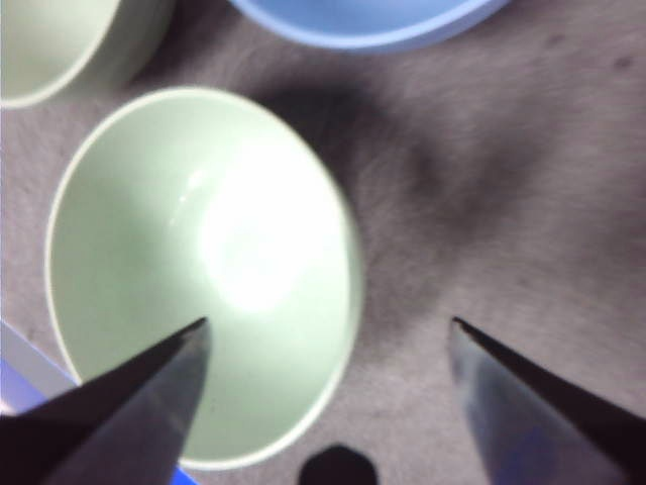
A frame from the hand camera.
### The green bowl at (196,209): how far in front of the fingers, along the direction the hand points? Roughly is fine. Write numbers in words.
four inches

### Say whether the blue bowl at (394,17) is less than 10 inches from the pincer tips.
yep

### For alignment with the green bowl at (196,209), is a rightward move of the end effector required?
nope

